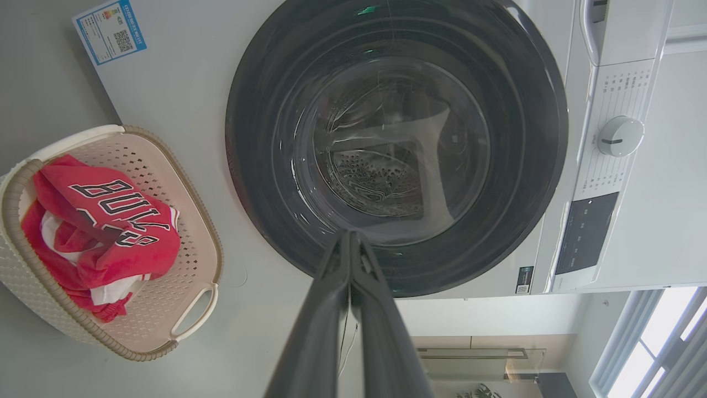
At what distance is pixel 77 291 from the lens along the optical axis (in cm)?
30.3

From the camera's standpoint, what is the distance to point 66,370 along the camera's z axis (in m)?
0.344
